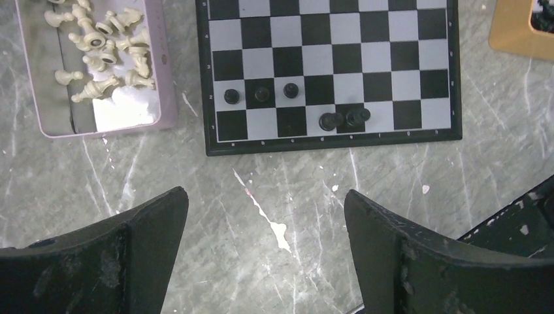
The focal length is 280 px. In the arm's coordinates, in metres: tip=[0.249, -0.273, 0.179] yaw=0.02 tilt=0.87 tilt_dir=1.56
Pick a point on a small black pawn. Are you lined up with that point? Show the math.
Small black pawn: at (331, 120)
Going straight down, the gripper lands at: (265, 172)
Error right in the picture ≈ 0.065 m
Error up in the picture ≈ 0.055 m
Picture right, in the arm's axes = (cos(yaw), sin(yaw)) = (cos(0.02), sin(0.02)) = (1.000, 0.020)
Picture up, in the arm's axes = (-sin(yaw), cos(yaw)) = (-0.020, 1.000)
Move = error right × picture right + error up × picture up = 0.065 × (1.000, 0.020) + 0.055 × (-0.020, 1.000) = (0.064, 0.056) m
Target = tip + move = (0.249, -0.273) + (0.064, 0.056) = (0.313, -0.217) m
Length of the move = √(0.064² + 0.056²) = 0.085 m
Lined up (within 0.02 m)? 0.085 ≥ 0.02, so no
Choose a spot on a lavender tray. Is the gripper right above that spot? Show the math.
Lavender tray: at (133, 109)
Going straight down, the gripper lands at: (265, 172)
Error right in the picture ≈ -0.148 m
Error up in the picture ≈ 0.069 m
Picture right, in the arm's axes = (cos(yaw), sin(yaw)) = (cos(0.02), sin(0.02)) = (1.000, 0.020)
Picture up, in the arm's axes = (-sin(yaw), cos(yaw)) = (-0.020, 1.000)
Move = error right × picture right + error up × picture up = -0.148 × (1.000, 0.020) + 0.069 × (-0.020, 1.000) = (-0.149, 0.066) m
Target = tip + move = (0.249, -0.273) + (-0.149, 0.066) = (0.100, -0.207) m
Length of the move = √((-0.149)² + 0.066²) = 0.163 m
Lined up (within 0.02 m)? 0.163 ≥ 0.02, so no
